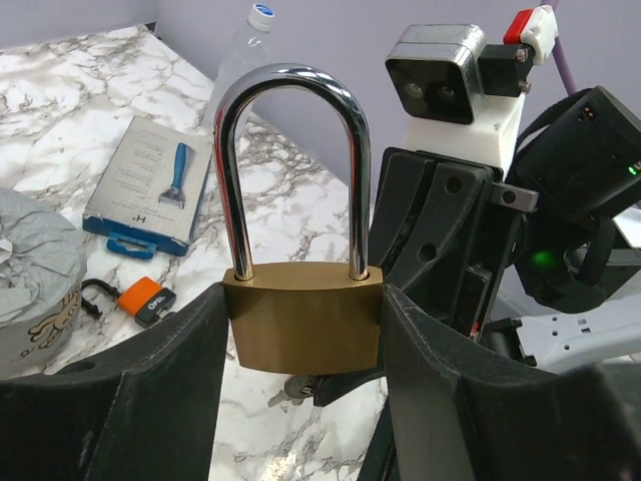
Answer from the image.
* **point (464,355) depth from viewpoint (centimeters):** 8.2
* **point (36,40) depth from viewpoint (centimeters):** 58.0
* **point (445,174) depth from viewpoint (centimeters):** 17.9
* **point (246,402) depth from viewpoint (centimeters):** 41.9
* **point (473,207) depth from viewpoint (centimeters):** 18.0
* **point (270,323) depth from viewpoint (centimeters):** 13.7
